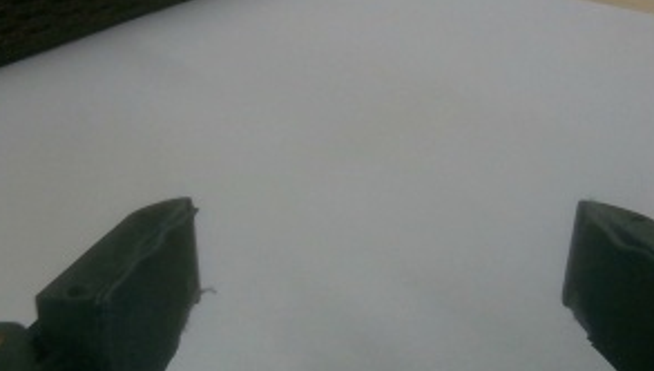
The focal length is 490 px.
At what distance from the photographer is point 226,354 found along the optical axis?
0.164 metres

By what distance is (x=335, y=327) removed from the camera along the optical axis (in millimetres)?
167

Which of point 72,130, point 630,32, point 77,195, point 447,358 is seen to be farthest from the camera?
point 630,32

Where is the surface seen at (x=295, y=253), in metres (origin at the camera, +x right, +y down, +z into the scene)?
(-0.013, 0.028, 0.196)

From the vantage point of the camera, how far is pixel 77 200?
0.240 meters

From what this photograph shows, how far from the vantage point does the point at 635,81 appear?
0.919 feet

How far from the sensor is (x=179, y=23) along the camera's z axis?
409 millimetres

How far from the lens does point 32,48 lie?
38.1cm

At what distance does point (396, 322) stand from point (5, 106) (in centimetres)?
30.1

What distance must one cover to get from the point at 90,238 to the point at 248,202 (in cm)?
7.2

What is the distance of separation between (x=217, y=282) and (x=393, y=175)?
9.4cm

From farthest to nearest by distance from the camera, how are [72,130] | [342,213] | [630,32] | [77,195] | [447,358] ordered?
[630,32] > [72,130] > [77,195] > [342,213] > [447,358]

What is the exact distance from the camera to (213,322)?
0.174m

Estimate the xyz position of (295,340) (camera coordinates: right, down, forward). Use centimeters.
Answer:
(-1.1, 5.3, 16.5)

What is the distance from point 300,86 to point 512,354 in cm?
21.0

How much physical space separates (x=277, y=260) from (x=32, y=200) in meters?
0.139

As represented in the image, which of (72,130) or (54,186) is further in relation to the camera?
(72,130)

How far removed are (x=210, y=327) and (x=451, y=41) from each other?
0.862 ft

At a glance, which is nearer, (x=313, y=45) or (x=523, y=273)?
(x=523, y=273)

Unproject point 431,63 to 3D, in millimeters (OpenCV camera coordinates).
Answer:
(69, -80, 317)

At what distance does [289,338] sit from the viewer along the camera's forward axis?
0.544ft

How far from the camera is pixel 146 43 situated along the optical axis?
384 millimetres

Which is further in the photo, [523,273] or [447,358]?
[523,273]
